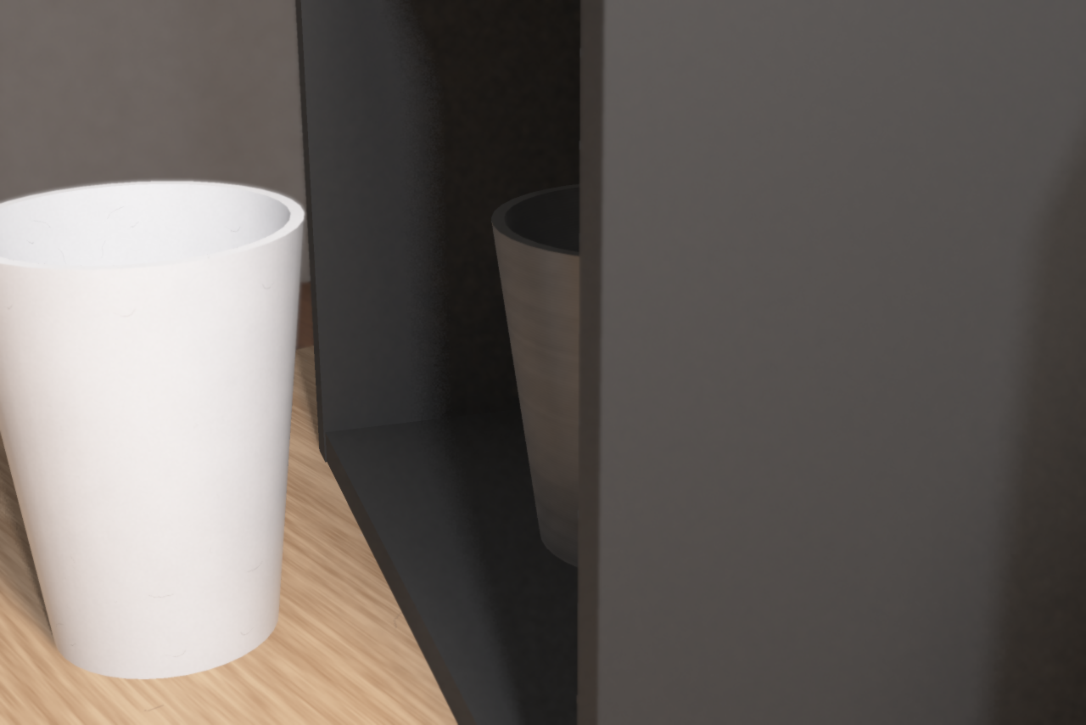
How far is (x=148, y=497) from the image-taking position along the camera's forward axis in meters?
0.344

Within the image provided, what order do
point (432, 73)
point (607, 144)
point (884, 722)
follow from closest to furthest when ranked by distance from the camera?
point (607, 144) → point (884, 722) → point (432, 73)

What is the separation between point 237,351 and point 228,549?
47 mm

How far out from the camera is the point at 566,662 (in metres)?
0.352

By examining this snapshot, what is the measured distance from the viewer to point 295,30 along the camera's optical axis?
357.0 cm

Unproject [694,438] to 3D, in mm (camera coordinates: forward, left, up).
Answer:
(237, -22, -11)

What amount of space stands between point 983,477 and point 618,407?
0.064m

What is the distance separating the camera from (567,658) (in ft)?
1.159

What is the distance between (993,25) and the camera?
23.1 centimetres

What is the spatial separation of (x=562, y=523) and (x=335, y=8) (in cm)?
15.3

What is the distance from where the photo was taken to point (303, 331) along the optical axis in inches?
135.20

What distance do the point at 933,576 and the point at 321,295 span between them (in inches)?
9.60

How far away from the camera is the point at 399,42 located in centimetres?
44.5

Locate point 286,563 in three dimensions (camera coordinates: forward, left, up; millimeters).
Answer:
(417, 66, -51)

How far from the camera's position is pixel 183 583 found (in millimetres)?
355

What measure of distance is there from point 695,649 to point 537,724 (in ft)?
0.287

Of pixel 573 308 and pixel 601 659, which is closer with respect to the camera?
pixel 601 659

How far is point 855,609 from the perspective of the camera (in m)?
0.257

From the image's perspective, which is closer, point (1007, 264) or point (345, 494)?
point (1007, 264)

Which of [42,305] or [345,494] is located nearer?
[42,305]

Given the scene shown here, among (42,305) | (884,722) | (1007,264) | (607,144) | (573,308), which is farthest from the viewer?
(573,308)

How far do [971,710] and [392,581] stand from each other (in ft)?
0.552

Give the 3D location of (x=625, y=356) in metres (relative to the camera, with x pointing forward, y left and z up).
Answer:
(0.230, -0.012, 0.001)
